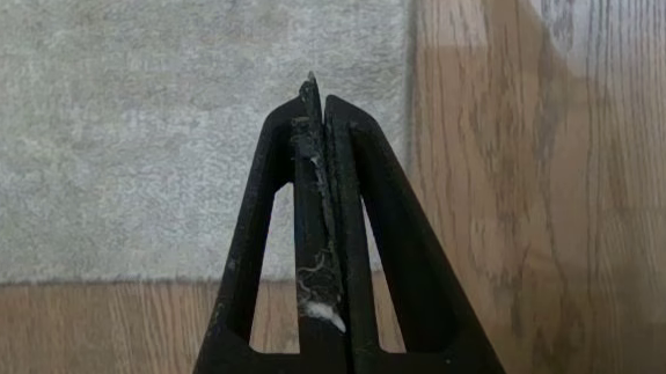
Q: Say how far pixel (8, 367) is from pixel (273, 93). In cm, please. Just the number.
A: 31.3
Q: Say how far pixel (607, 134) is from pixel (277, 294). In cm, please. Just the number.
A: 27.5
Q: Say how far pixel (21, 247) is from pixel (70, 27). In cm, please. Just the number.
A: 17.4
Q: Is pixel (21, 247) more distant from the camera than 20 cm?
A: Yes
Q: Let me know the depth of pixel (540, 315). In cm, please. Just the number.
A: 60.9
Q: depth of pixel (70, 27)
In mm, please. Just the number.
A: 522
